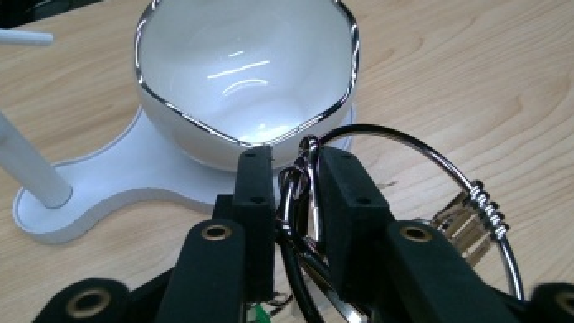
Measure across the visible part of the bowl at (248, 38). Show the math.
True span ~ 12.3 cm
Edges: (136, 72), (357, 56)
Span in the image = sqrt((357 - 136)**2 + (72 - 56)**2) = 222 px
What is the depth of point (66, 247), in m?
0.236
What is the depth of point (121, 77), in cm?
33.0
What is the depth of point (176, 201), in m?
0.246
